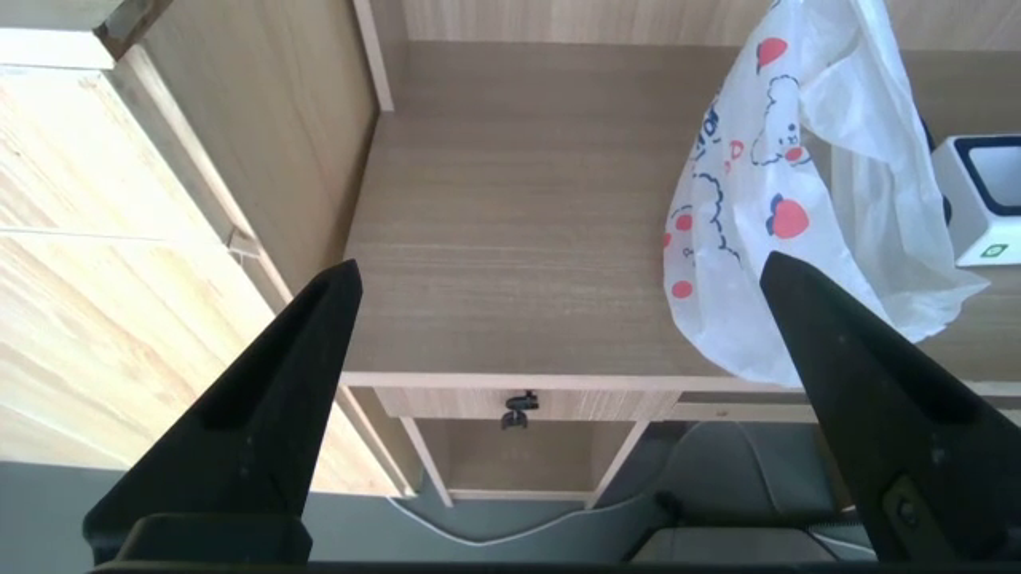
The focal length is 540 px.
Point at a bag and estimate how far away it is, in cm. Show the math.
Position in the image: (817, 78)
Endpoints: (664, 238), (926, 142)
Apparent span = √((926 - 664)² + (238 - 142)²) = 279 px
Actual span ≈ 23.7 cm
Depth = focal length × actual span / apparent span = 540 × 23.7 / 279 = 45.9 cm
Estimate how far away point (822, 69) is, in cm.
49.4
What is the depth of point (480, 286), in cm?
48.1
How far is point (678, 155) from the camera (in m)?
0.578
